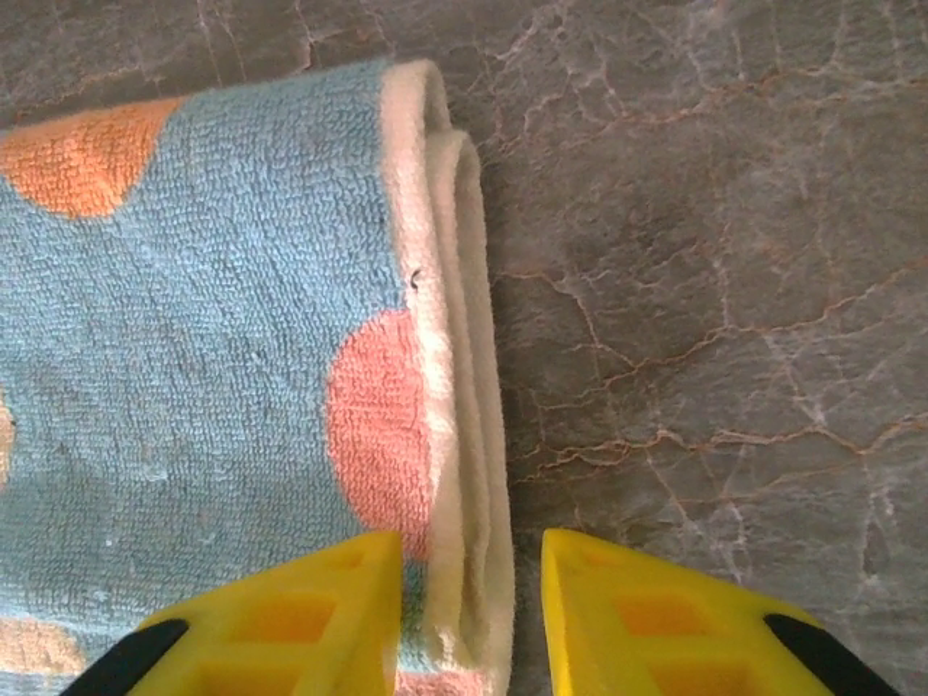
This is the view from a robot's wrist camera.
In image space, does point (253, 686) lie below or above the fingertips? Point (253, 686) appears below the fingertips in the frame.
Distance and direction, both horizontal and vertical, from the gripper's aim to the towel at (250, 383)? Shift 4.2cm to the left and 1.8cm up.
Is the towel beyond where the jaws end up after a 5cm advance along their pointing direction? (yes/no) no
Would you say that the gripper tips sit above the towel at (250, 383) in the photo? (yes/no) No.
